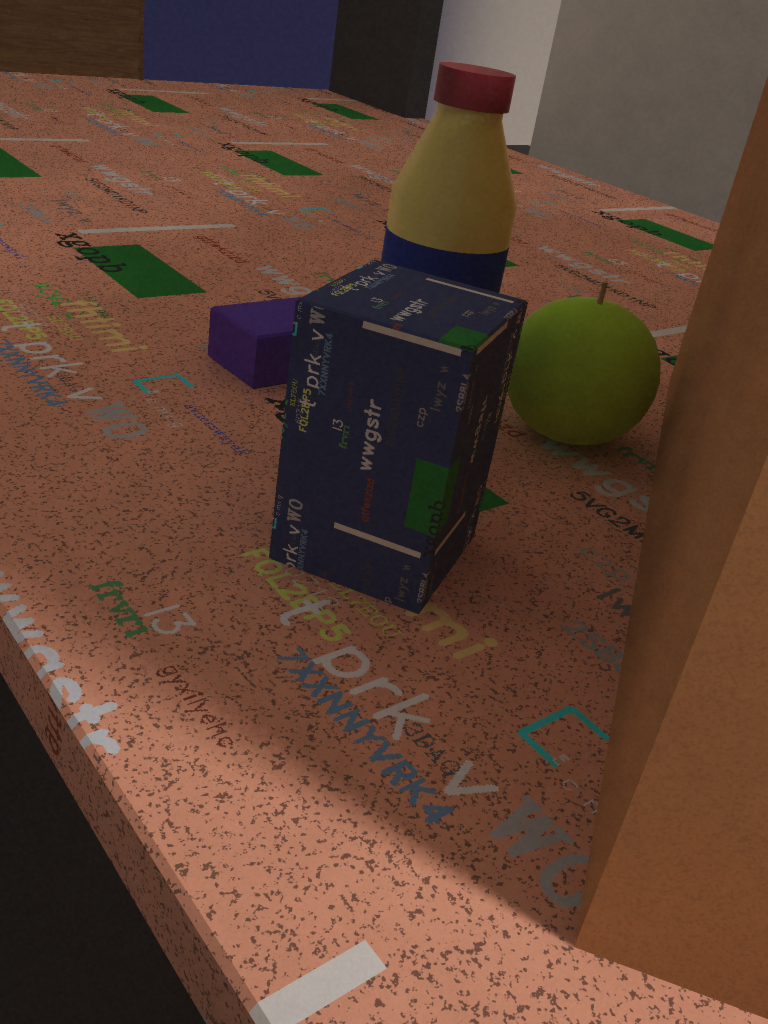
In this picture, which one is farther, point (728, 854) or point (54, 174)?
point (54, 174)

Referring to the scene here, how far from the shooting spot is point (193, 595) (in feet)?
1.05

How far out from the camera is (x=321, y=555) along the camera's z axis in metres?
0.34

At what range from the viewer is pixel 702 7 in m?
4.38

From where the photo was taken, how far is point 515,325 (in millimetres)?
324

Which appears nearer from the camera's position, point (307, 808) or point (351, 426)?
point (307, 808)

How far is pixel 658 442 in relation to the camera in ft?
1.59

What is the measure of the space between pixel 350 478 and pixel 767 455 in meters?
0.17

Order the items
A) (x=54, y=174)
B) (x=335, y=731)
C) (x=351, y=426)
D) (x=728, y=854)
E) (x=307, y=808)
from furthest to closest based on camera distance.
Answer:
1. (x=54, y=174)
2. (x=351, y=426)
3. (x=335, y=731)
4. (x=307, y=808)
5. (x=728, y=854)

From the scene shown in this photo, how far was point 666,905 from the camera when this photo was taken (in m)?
0.21

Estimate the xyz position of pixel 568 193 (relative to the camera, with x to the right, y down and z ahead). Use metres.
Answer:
(0.190, -0.329, 0.997)

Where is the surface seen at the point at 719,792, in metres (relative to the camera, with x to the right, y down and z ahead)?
(0.068, 0.056, 0.194)

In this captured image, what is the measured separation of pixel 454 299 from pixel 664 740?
0.17 m

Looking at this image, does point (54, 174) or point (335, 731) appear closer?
point (335, 731)

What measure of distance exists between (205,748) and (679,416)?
23.8cm

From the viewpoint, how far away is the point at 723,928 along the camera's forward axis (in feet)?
0.69

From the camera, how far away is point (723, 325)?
0.32 m

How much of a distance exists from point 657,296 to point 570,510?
364 mm

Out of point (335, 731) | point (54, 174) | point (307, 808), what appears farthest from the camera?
point (54, 174)

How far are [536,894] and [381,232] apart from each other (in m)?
0.60

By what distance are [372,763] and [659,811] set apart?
0.296 feet

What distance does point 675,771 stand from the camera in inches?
7.69

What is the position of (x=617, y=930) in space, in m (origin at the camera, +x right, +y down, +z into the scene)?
(0.053, 0.095, 0.220)
